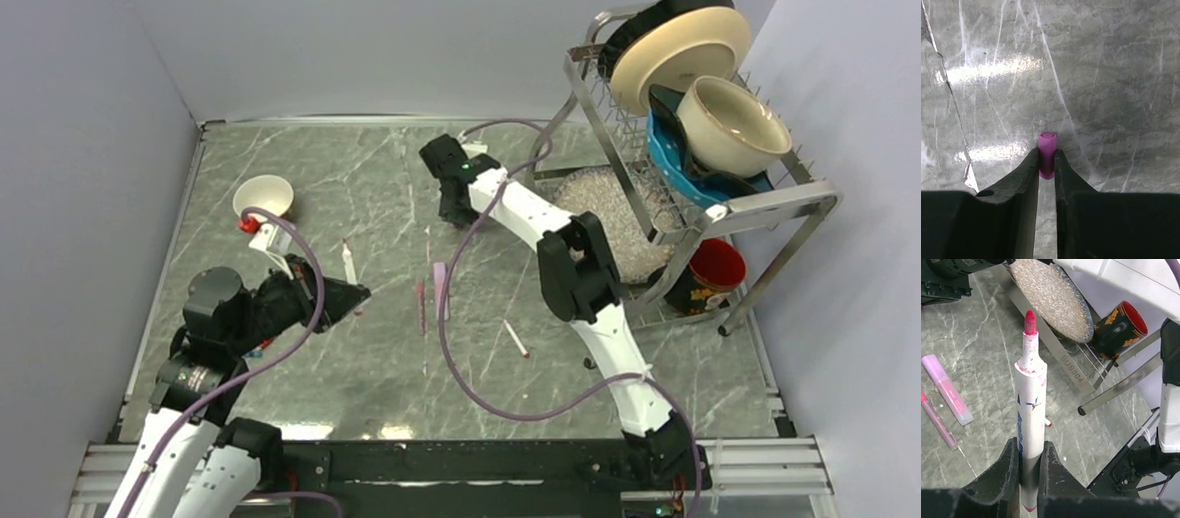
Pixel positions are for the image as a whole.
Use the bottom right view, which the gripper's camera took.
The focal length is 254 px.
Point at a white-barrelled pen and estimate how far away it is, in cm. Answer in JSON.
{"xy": [1030, 394], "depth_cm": 9.6}
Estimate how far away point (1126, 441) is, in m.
0.645
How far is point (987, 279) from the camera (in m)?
0.547
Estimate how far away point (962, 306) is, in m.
0.475
